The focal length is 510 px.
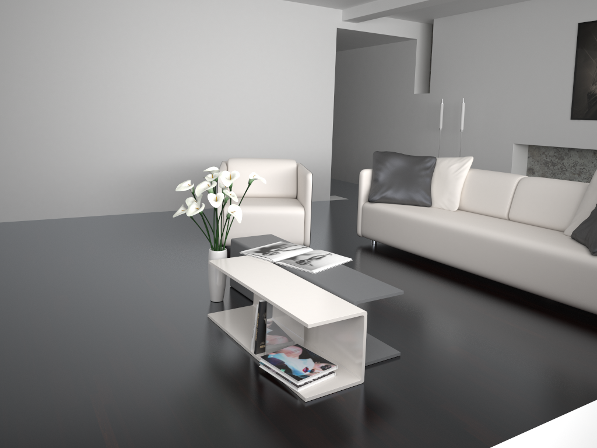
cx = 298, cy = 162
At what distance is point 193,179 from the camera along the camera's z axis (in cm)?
586

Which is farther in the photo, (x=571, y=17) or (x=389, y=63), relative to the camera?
(x=389, y=63)

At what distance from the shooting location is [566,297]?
2998 millimetres

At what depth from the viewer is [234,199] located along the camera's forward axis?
2.83 m

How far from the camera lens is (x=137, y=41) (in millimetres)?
5405

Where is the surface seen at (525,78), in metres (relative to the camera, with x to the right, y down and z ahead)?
(2.60, -0.96, 5.88)

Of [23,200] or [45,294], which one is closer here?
[45,294]

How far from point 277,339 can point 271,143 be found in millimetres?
4108

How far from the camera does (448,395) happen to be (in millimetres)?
2096

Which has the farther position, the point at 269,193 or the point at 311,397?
the point at 269,193

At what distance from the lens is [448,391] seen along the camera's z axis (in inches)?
83.8

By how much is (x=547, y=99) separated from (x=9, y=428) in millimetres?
5625

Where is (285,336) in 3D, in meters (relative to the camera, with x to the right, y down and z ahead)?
(-0.06, 0.81, 2.38)

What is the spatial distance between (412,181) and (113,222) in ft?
9.57

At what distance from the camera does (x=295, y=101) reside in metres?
6.45

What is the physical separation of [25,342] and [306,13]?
5.01 m

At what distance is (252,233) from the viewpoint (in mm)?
4075

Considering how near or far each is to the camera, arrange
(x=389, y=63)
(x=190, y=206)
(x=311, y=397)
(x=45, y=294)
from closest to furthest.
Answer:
(x=311, y=397) → (x=190, y=206) → (x=45, y=294) → (x=389, y=63)

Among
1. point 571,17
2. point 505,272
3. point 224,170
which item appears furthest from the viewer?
point 571,17

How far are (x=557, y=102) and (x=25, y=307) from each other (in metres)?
5.30

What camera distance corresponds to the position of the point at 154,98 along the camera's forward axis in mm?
5551

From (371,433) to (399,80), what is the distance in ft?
21.0

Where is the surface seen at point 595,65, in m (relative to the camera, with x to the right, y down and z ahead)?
(3.00, -0.98, 5.19)
